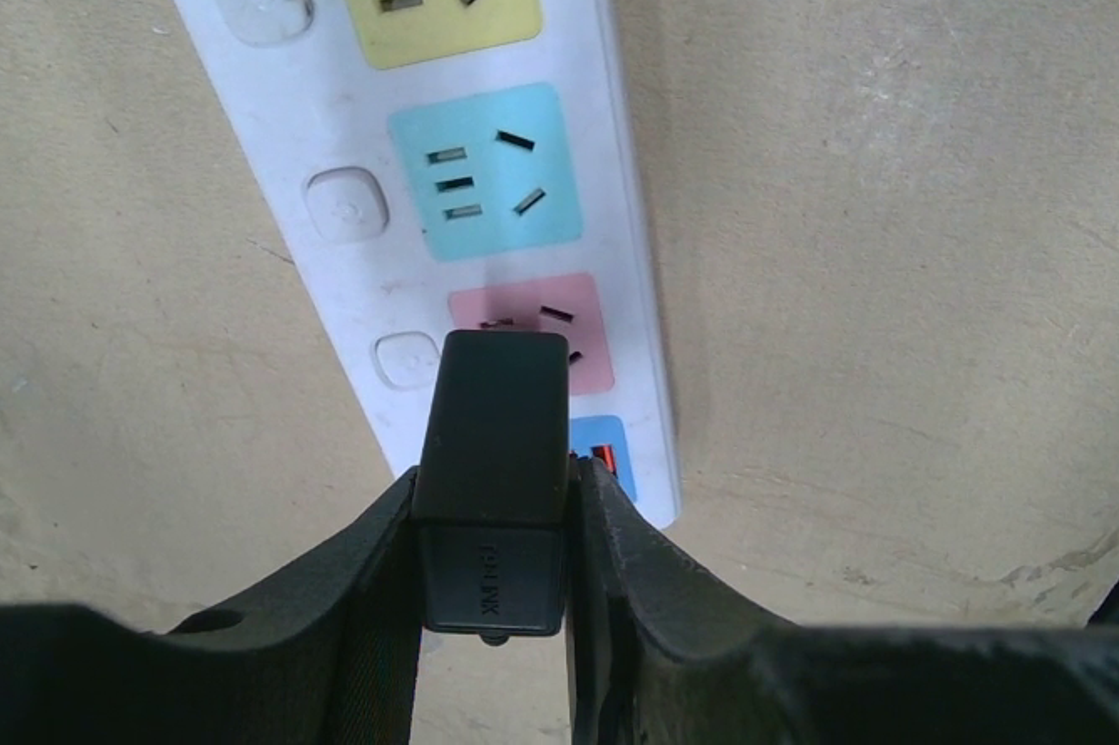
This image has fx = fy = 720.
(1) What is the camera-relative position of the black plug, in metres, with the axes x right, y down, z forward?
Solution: (-0.009, 0.020, 0.119)
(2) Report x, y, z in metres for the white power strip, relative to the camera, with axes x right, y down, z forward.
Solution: (-0.023, -0.044, 0.140)
